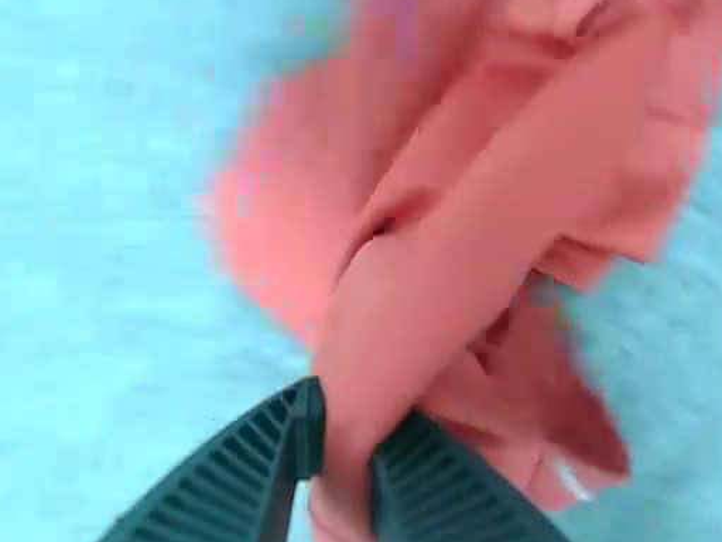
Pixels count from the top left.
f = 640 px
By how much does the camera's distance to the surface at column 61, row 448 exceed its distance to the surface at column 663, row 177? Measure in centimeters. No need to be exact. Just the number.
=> 7
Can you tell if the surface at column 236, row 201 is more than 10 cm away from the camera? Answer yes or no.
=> Yes
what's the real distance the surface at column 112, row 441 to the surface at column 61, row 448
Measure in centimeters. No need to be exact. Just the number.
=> 2
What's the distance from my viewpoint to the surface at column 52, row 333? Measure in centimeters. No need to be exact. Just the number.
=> 27
